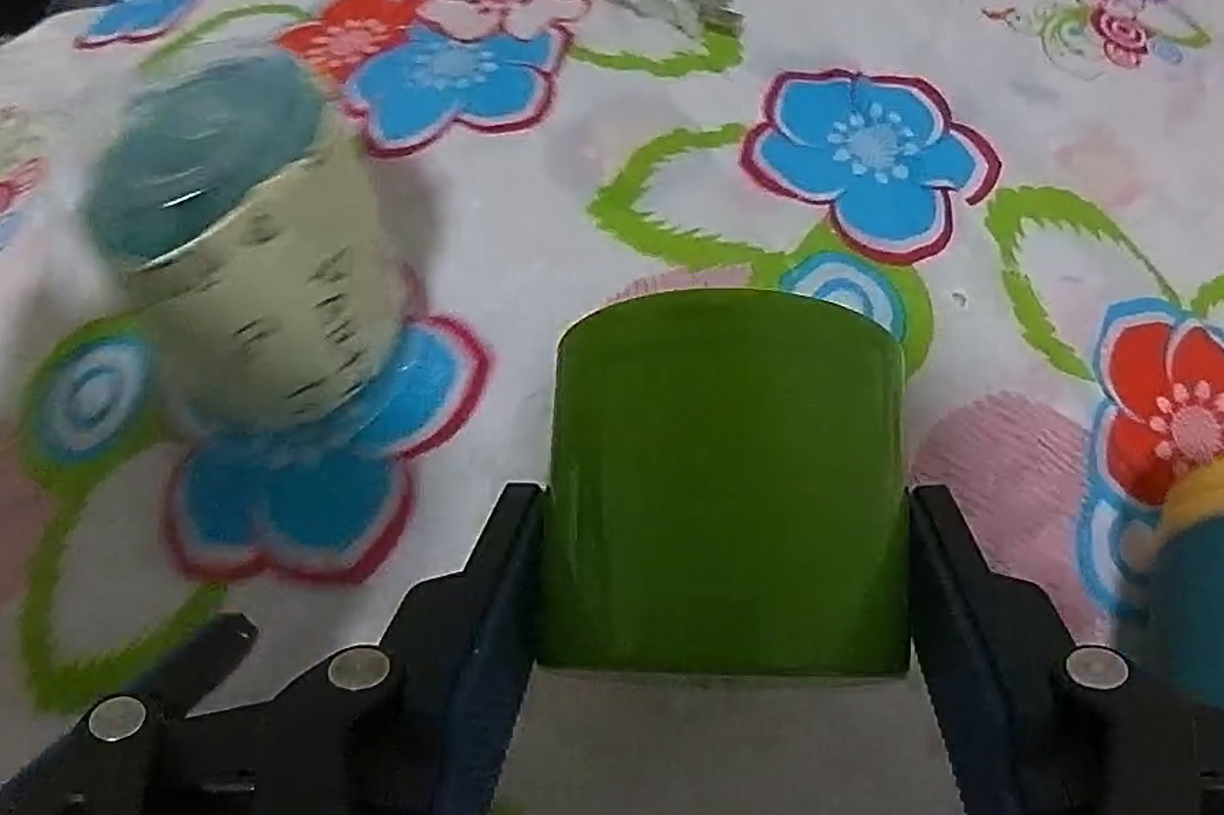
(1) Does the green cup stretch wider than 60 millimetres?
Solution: no
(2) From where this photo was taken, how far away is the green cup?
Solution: 95 millimetres
